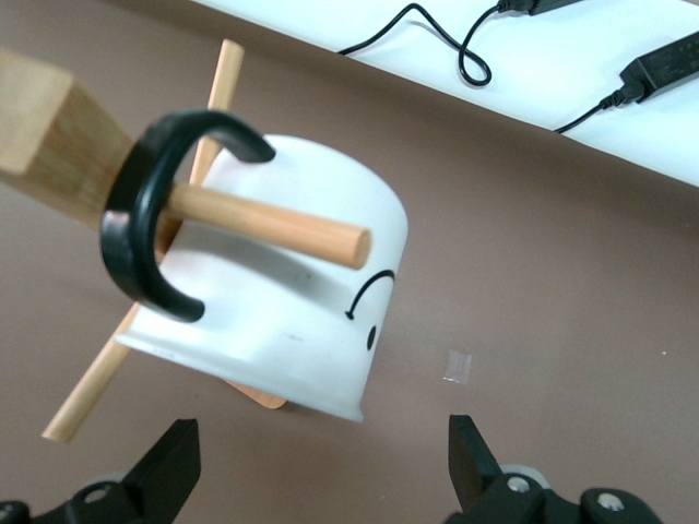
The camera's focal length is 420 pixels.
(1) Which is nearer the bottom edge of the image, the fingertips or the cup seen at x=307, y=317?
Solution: The fingertips
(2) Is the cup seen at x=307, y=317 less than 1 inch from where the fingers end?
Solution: No
